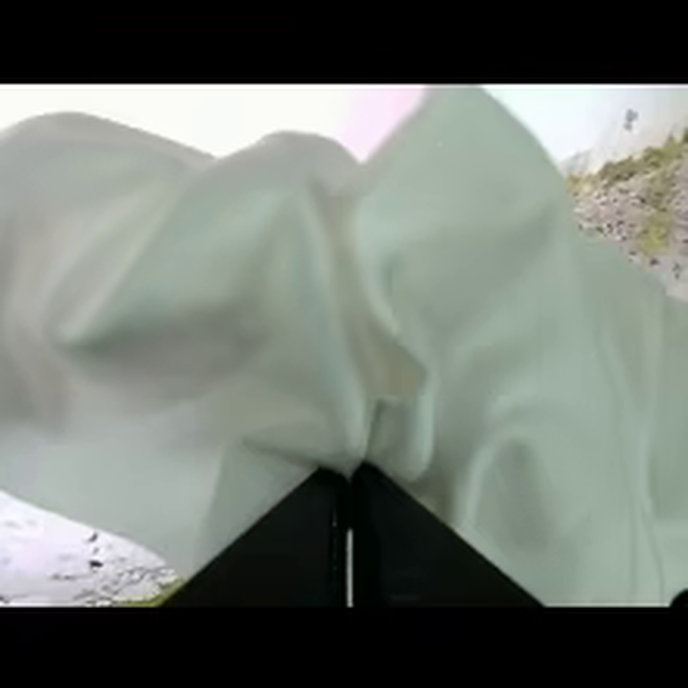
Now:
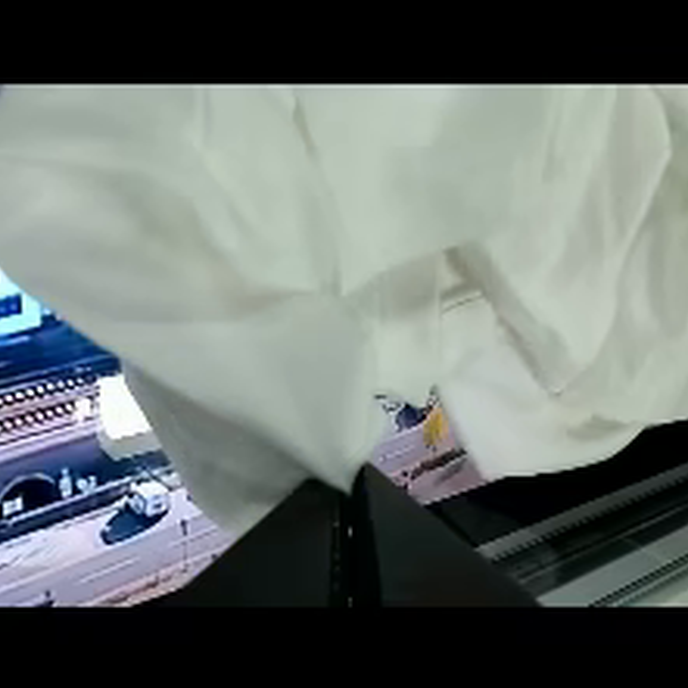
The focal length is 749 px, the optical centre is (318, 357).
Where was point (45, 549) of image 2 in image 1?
out of view
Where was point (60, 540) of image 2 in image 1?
out of view
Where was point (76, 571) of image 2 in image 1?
out of view
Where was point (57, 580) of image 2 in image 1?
out of view
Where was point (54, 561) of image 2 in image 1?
out of view
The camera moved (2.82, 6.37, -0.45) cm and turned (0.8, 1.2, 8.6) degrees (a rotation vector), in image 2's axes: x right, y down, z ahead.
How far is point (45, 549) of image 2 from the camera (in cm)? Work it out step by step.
Match in image 1: out of view, so can't triangulate
Depth by eye ~ 23.5 cm
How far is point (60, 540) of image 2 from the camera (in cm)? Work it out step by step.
Match in image 1: out of view, so can't triangulate
Depth by eye ~ 23.8 cm
